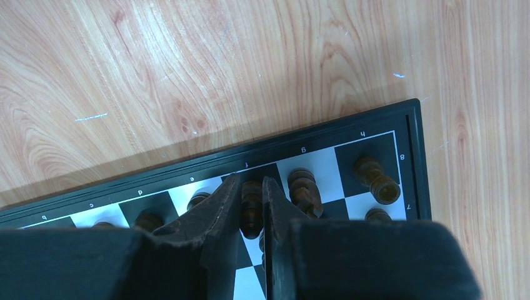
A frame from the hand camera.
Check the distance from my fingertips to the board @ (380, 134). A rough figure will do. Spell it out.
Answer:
Eight centimetres
